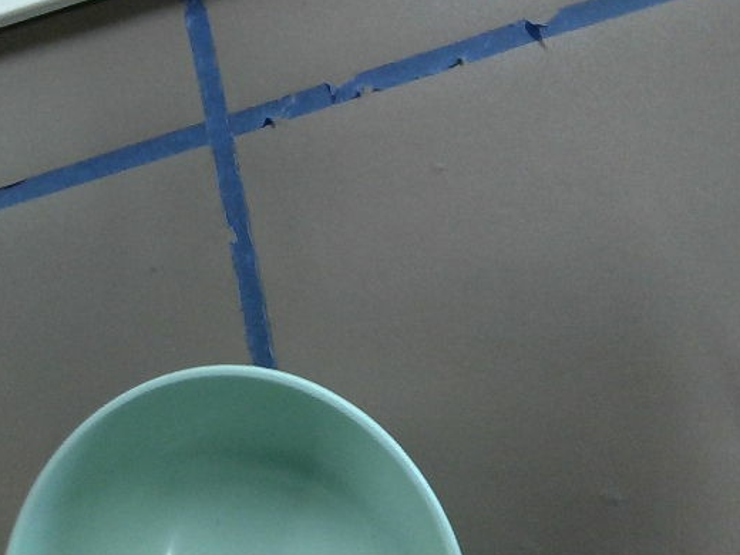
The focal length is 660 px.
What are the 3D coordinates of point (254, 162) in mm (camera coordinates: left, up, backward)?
(46, 45, -257)

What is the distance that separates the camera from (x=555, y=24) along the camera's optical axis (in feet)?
0.796

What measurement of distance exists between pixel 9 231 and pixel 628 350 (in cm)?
24.7

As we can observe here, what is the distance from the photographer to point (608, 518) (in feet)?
0.710

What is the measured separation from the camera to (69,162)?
0.273 meters

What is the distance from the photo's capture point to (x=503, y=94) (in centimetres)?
24.3

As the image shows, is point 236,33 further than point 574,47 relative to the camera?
Yes

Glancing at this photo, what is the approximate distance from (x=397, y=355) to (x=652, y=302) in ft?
0.289

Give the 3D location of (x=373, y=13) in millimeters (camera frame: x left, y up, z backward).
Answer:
(-1, 105, -257)

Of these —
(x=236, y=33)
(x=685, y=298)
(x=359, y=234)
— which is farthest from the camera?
(x=236, y=33)

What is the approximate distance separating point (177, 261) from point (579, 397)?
15.7 cm

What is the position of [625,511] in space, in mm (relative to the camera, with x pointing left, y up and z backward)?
(-82, -75, -216)

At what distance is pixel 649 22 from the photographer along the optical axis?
237 millimetres

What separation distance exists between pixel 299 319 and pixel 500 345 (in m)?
0.073

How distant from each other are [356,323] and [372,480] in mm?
55

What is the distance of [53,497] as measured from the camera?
0.197 m

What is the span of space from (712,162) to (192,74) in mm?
200

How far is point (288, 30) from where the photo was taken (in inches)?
10.35

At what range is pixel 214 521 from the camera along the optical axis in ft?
0.748

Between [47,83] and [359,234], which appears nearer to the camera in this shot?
[359,234]

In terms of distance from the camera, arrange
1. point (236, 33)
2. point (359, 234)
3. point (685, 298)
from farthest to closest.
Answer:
point (236, 33), point (359, 234), point (685, 298)

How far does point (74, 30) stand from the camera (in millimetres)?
282

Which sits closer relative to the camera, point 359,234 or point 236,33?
point 359,234
